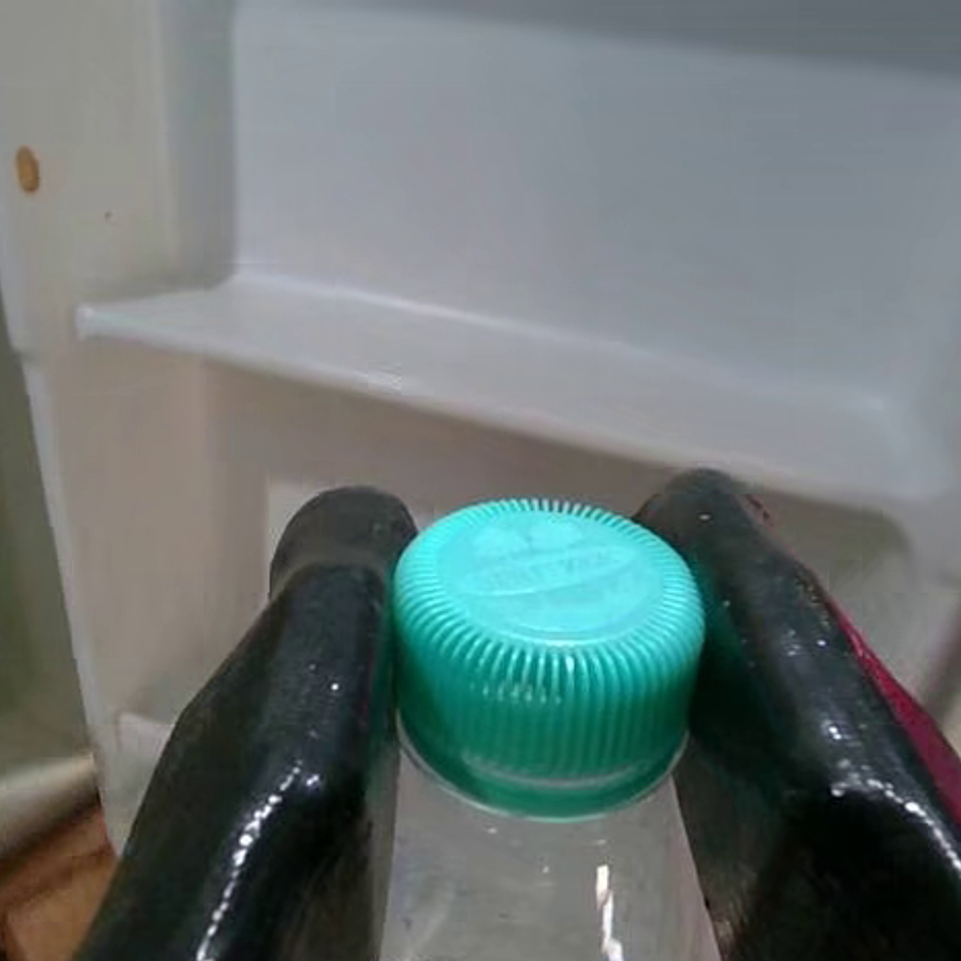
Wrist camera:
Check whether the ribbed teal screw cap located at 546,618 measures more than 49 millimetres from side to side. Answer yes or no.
No.
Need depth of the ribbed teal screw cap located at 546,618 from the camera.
72 millimetres.
